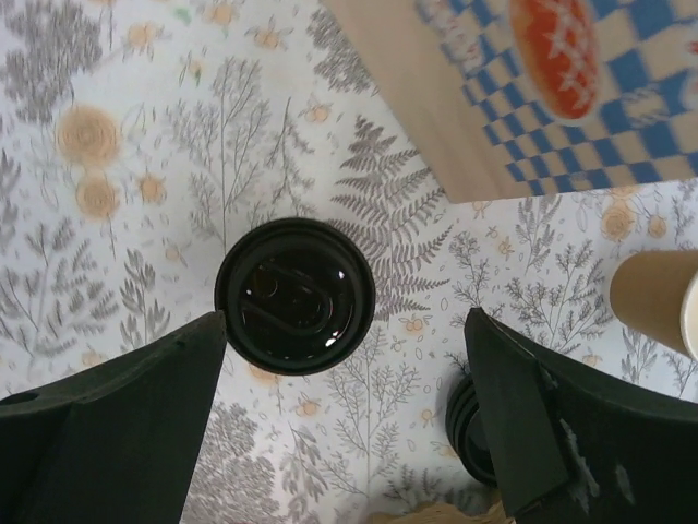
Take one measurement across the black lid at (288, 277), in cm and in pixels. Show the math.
Real size ≈ 8.5 cm
Edges: (267, 224), (324, 368)
Apparent size = √((324 - 267)² + (368 - 224)²) = 155 px
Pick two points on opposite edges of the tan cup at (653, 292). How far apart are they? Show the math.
Real size ≈ 6.7 cm
Edges: (653, 251), (653, 337)
Apparent size = 337 - 251 = 86 px
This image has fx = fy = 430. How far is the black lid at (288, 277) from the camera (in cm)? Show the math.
Depth = focal length · real size / apparent size = 430 · 8.5 / 155 = 23.6 cm
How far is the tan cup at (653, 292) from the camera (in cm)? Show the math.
Depth = focal length · real size / apparent size = 430 · 6.7 / 86 = 33.5 cm
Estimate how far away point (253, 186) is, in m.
0.316
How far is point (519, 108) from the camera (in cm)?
18.9
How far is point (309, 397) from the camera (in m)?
0.342
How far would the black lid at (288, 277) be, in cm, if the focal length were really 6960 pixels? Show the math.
Depth = focal length · real size / apparent size = 6960 · 8.5 / 155 = 381.7 cm
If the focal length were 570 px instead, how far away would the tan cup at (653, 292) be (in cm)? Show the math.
Depth = focal length · real size / apparent size = 570 · 6.7 / 86 = 44.4 cm
